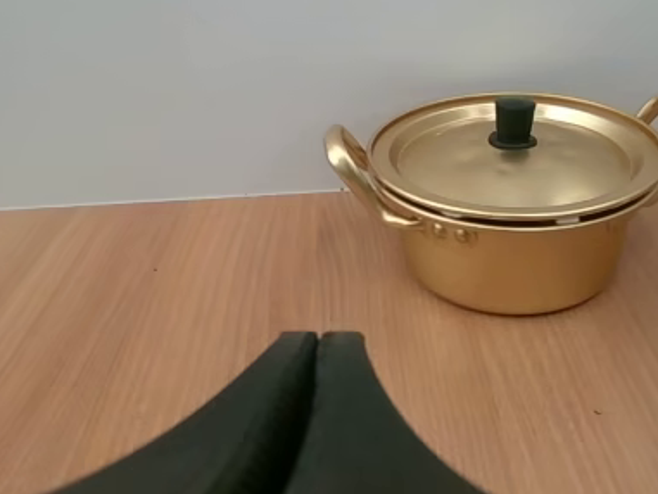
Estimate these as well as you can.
- Please identify which of point column 320, row 208 and point column 346, row 432 is nearest the camera.
= point column 346, row 432
- Point column 209, row 259 further away than point column 14, row 439? Return a boolean.
= true
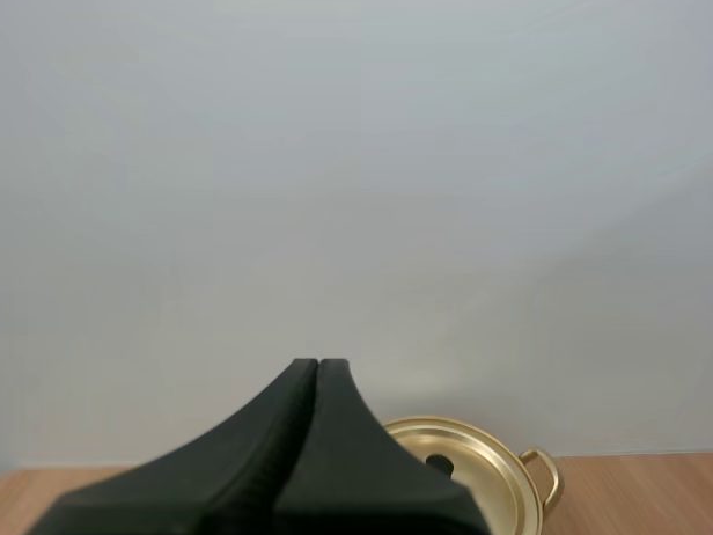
- Please identify which of point column 223, row 367 and point column 383, row 19 is nearest the camera.
= point column 383, row 19
- Point column 306, row 328 further away than point column 337, row 152? Return a boolean.
= true
